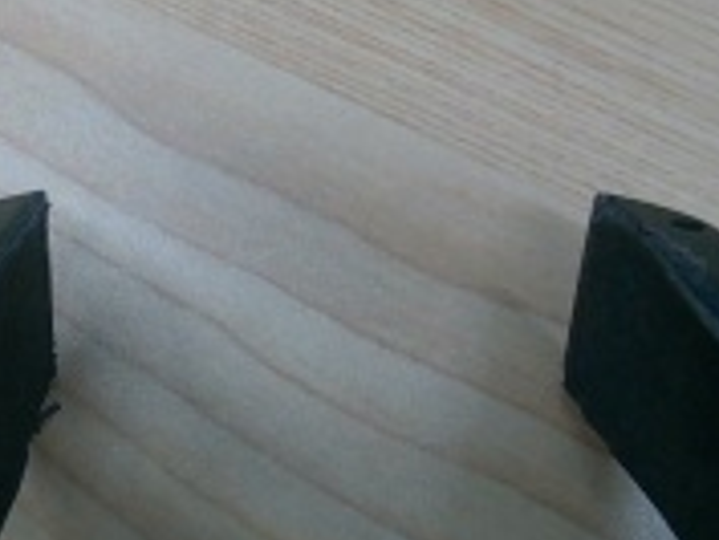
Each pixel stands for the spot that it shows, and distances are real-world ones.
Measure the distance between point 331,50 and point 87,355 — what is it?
0.188 ft

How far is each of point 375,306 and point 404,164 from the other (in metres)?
0.022

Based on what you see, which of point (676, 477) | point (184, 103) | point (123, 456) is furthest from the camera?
point (184, 103)

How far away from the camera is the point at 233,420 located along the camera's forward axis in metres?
0.104

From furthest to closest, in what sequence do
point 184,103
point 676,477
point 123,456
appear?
point 184,103 > point 123,456 > point 676,477

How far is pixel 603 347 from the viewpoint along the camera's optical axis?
90 millimetres

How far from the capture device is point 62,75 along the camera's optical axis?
4.83 inches

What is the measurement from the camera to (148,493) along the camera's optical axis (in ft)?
0.325

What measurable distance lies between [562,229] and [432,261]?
0.018 meters

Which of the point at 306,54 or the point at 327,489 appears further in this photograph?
the point at 306,54

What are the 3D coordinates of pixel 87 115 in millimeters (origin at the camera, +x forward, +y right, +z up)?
(120, -38, 22)

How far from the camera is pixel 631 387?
8.4 centimetres

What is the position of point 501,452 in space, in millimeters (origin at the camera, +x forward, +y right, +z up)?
(107, 16, -21)

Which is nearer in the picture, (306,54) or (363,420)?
(363,420)

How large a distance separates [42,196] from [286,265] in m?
0.035

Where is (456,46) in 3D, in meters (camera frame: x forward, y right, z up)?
(0.133, 0.014, 0.033)

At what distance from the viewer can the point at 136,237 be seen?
4.44 inches

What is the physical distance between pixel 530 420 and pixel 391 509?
2.0 centimetres

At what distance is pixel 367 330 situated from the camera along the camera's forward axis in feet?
0.365

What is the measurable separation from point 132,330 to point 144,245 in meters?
0.012

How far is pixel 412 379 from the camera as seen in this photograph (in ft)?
0.358

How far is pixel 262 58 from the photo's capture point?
12.8 cm

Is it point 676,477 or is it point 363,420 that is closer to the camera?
point 676,477
